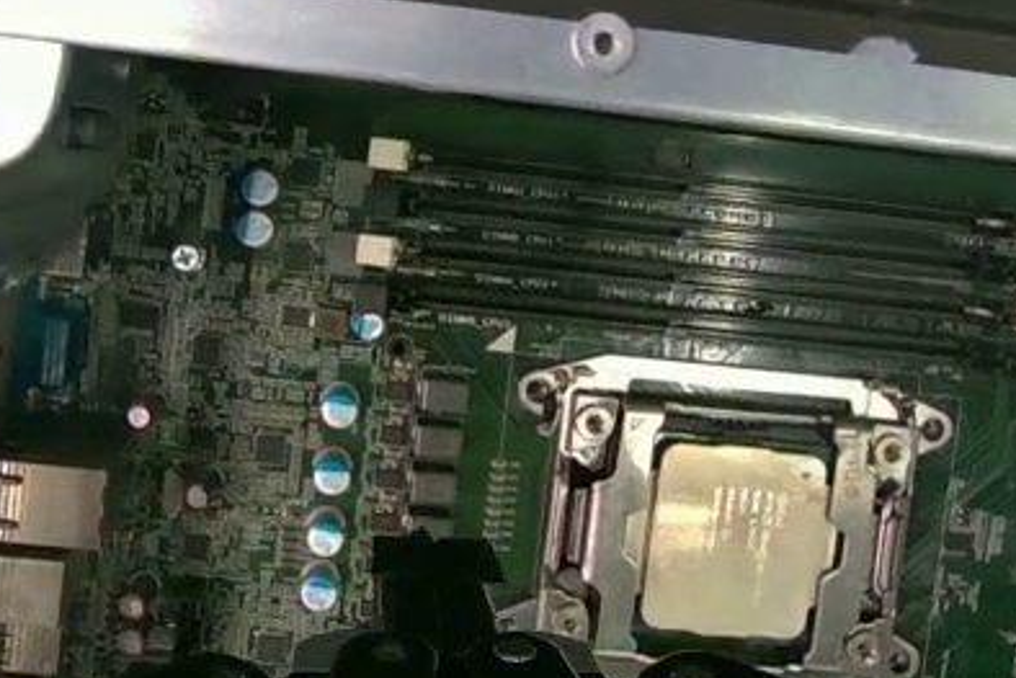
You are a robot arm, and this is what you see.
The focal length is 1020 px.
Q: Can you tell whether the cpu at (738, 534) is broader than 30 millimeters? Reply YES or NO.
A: YES
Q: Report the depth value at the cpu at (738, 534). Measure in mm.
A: 232
